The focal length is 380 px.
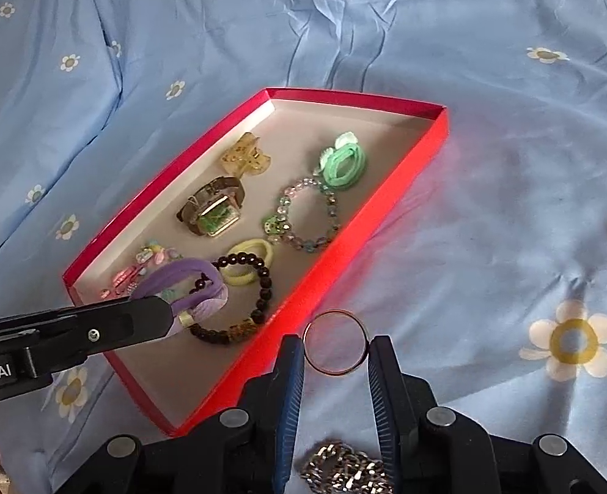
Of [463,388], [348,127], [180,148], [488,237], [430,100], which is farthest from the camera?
[180,148]

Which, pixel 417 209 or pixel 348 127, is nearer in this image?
pixel 417 209

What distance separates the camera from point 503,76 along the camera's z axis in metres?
0.28

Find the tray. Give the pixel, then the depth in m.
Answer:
(386,202), 0.232 m

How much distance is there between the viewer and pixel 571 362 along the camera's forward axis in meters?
0.13

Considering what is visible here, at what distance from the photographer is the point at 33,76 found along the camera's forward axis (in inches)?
24.94

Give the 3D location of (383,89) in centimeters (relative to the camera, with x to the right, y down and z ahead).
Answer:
(7.7, -15.6, 34.2)

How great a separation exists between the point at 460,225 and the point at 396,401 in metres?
0.15

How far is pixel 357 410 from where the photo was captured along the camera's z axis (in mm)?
157

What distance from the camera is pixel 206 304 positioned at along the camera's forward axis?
0.18 m

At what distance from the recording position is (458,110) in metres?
0.28

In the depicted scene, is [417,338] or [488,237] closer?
[417,338]

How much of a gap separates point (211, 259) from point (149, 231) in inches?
3.67

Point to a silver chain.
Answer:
(374, 493)

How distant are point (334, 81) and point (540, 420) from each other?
406mm

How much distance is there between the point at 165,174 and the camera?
0.34 meters

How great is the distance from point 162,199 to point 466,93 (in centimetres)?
28.9

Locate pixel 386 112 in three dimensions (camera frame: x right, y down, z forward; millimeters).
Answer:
(69, -115, 302)

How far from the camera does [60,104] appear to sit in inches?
25.70

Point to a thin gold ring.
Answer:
(335, 341)
